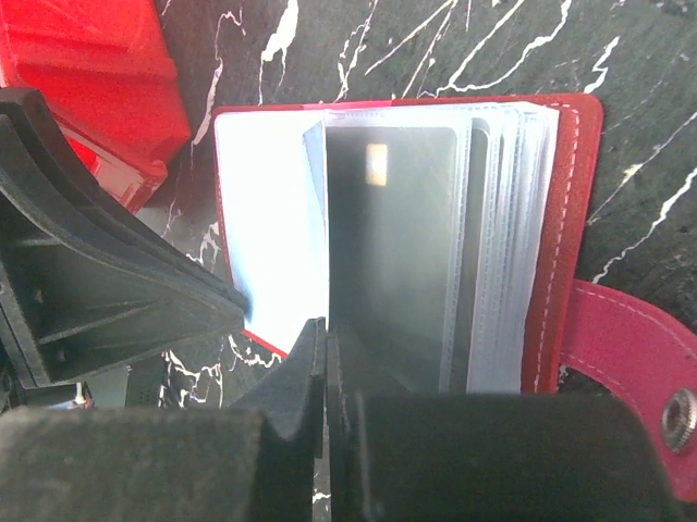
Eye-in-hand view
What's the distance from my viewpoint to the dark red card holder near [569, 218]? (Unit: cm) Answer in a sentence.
The distance between the lens and the dark red card holder near [569, 218] is 10.7 centimetres.
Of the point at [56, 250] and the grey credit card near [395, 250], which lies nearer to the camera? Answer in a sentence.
Of the point at [56, 250] and the grey credit card near [395, 250], the lower depth value goes to the grey credit card near [395, 250].
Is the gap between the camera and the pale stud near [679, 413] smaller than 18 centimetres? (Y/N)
Y.
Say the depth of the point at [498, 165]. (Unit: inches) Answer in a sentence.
The depth of the point at [498, 165] is 4.3 inches.
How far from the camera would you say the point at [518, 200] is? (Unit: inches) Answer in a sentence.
Along the camera's viewing axis, the point at [518, 200] is 4.3 inches out.
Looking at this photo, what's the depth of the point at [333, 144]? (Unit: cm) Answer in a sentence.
The depth of the point at [333, 144] is 14.2 centimetres.
